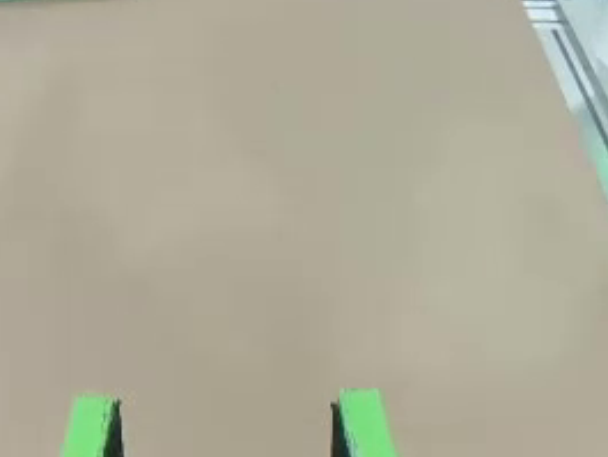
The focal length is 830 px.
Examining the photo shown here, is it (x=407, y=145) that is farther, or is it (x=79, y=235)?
(x=407, y=145)

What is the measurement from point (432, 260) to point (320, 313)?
0.272 feet

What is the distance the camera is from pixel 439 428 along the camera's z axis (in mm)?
450

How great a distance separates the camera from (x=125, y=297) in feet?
1.657

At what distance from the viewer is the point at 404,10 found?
0.718 metres

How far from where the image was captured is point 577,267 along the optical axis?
1.729 ft

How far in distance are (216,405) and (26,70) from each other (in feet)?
1.173

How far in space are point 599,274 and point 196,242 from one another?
0.265 m

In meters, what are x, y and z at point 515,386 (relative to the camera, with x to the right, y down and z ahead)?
(0.123, 0.091, 0.467)

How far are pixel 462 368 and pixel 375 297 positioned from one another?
2.79 inches

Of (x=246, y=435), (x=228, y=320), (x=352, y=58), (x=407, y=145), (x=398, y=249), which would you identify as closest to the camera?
(x=246, y=435)

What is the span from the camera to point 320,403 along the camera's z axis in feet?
1.510

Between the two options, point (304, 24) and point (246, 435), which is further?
point (304, 24)

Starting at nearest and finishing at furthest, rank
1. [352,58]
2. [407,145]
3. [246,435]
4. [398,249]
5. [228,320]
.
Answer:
[246,435], [228,320], [398,249], [407,145], [352,58]

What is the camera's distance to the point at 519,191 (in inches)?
22.48

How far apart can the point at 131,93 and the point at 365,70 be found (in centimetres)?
18.7

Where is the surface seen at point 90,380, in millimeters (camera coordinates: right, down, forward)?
(-122, 88, 465)

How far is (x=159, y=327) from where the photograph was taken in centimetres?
49.2

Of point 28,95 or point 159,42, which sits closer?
point 28,95

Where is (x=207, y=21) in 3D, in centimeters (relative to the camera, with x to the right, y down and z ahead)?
(-8.2, -17.9, 70.3)

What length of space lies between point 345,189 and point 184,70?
18.2 cm

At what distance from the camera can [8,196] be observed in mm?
561

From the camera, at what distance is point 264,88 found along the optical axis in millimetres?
641
